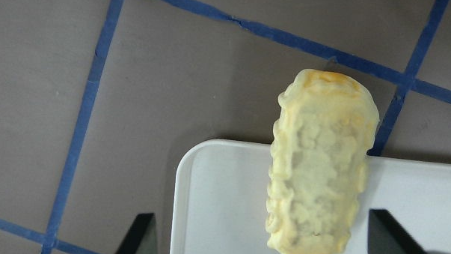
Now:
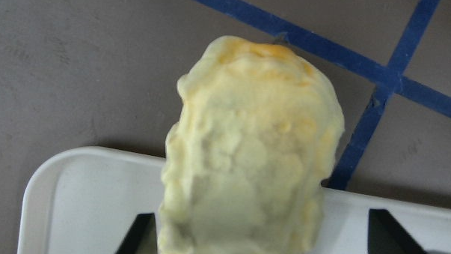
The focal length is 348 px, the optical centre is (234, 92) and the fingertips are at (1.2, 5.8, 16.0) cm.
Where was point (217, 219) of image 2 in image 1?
[307, 176]
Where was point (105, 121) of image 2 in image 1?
[220, 122]
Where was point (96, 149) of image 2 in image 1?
[217, 140]
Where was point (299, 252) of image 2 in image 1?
[356, 193]
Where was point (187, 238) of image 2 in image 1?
[290, 189]
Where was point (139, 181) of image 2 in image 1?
[244, 159]
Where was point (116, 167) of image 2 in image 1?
[229, 151]
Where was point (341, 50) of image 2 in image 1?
[372, 65]
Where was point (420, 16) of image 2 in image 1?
[425, 38]
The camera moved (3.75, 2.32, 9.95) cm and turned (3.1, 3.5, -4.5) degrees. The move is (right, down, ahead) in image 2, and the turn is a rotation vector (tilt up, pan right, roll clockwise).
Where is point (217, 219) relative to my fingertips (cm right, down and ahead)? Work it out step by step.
Same point in image 1: (307, 176)
Lens distortion: small
Corrected for the turn = (307, 176) rotated by (-3.1, -3.5, 4.5) degrees = (278, 200)
Parallax in x = 278 - 217 = 61 px
Pixels from centre = 278 - 234 = 44 px
Depth = (focal length · move right - pixels from centre · move ahead) / parallax = (348 · 3.75 - 44 · 9.95) / 61 = (1305 - 437.8) / 61 = 867.2 / 61 = 14.2 cm
Right of the camera = (x - centre x) · depth / focal length = (217 - 234) · 14.2 / 348 = -0.7 cm
Down from the camera = (y - centre y) · depth / focal length = (219 - 92) · 14.2 / 348 = 5.2 cm
From the fingertips = (right, down, depth) - fingertips = (-0.7, 5.2, 14.2) - (1.2, 5.8, 16.0) = (-1.9, -0.6, -1.8) cm
Between the fingers? yes
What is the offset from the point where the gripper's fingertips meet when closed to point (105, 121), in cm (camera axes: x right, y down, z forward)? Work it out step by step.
Same point in image 1: (220, 122)
Lens distortion: small
Corrected for the turn = (220, 122) rotated by (-3.1, -3.5, 4.5) degrees = (195, 139)
Parallax in x = 195 - 105 = 90 px
Pixels from centre = 195 - 234 = -39 px
Depth = (focal length · move right - pixels from centre · move ahead) / parallax = (348 · 3.75 - (-39) · 9.95) / 90 = (1305 - (-388.05)) / 90 = 1693.05 / 90 = 18.8 cm
Right of the camera = (x - centre x) · depth / focal length = (105 - 234) · 18.8 / 348 = -7.0 cm
Down from the camera = (y - centre y) · depth / focal length = (121 - 92) · 18.8 / 348 = 1.6 cm
From the fingertips = (right, down, depth) - fingertips = (-7.0, 1.6, 18.8) - (1.2, 5.8, 16.0) = (-8.2, -4.2, 2.8) cm
Between the fingers? no
